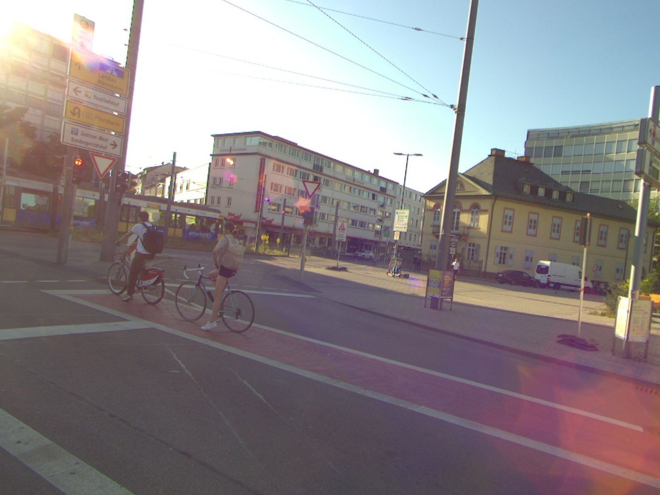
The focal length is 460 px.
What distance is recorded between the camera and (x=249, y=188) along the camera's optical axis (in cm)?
6595

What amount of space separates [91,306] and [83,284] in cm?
280

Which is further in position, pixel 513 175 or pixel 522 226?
pixel 513 175

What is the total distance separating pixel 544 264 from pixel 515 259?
824 cm

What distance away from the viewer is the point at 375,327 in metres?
10.2

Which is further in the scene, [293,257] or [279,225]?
[279,225]

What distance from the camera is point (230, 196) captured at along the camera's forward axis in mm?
68421

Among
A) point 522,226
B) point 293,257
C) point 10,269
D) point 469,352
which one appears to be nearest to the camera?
point 469,352

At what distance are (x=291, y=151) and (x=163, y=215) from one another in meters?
37.9

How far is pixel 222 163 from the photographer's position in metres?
70.6

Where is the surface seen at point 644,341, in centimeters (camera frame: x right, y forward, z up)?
(690, 991, -198)

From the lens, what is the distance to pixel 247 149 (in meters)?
66.7

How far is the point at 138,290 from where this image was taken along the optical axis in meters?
9.33

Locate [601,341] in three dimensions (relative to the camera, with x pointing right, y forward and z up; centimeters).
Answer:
(705, 1174, -235)

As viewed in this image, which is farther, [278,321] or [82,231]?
[82,231]

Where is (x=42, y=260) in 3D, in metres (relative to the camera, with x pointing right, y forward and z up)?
(-9.00, 14.48, -0.39)

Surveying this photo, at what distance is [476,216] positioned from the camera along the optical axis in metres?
51.5

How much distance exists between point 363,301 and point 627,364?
766 centimetres

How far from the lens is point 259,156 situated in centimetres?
6573

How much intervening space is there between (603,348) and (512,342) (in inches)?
95.8

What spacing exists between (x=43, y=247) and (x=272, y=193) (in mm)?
49742

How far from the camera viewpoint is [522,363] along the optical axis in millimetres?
8429

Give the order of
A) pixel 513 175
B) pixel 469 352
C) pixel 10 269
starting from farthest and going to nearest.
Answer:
1. pixel 513 175
2. pixel 10 269
3. pixel 469 352
